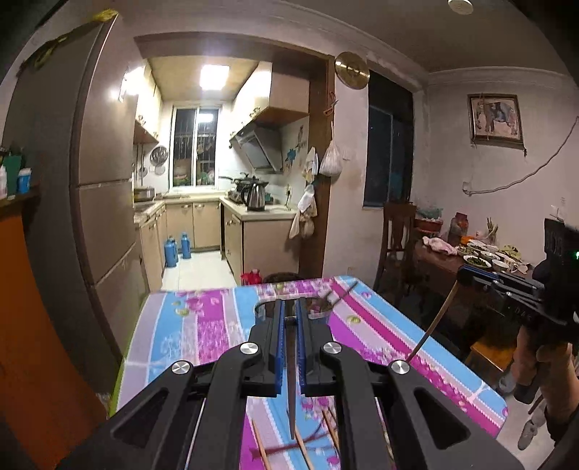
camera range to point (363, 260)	1.968 m
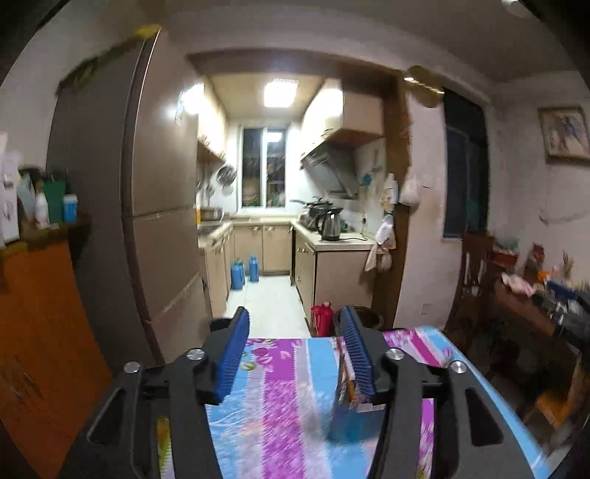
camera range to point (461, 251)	1.550 m
